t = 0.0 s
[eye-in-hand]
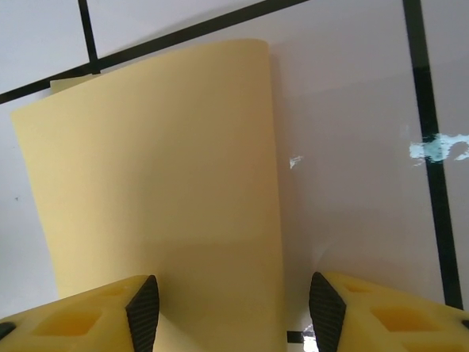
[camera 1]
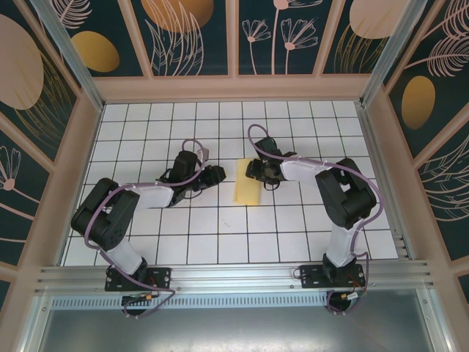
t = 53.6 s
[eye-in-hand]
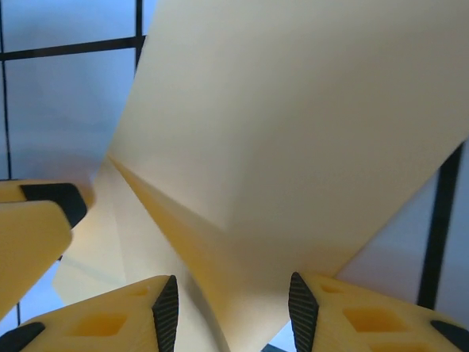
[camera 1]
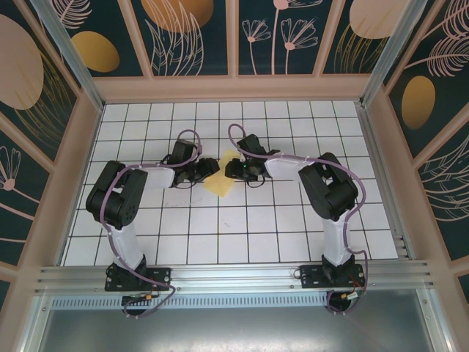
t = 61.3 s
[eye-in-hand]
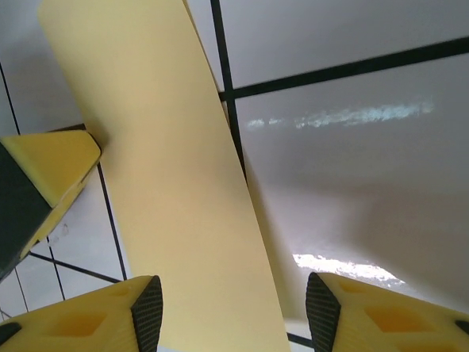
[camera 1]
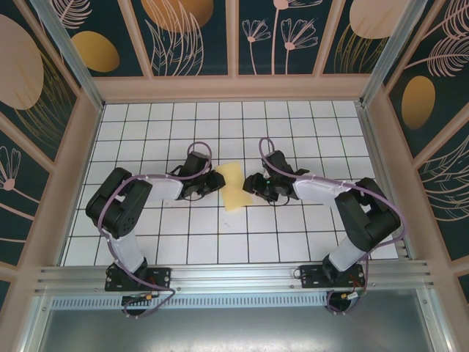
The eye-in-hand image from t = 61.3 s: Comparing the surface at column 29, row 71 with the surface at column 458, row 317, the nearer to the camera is the surface at column 458, row 317.
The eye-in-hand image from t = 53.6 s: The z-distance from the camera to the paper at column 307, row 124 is 9 cm.
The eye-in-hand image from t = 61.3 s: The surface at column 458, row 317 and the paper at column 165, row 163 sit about 12 cm from each other.
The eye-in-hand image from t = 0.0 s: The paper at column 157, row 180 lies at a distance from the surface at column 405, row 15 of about 8 cm.
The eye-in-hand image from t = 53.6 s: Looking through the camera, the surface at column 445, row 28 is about 7 cm away.
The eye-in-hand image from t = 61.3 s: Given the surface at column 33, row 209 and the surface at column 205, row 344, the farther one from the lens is the surface at column 205, row 344.
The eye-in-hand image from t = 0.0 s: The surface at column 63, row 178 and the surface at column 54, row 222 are 2 cm apart.
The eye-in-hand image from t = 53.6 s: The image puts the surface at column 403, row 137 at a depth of 8 cm.
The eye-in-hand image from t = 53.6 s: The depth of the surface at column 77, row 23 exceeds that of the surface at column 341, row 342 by 7 cm.
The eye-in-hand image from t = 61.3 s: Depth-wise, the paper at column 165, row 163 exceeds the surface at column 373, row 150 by 5 cm.
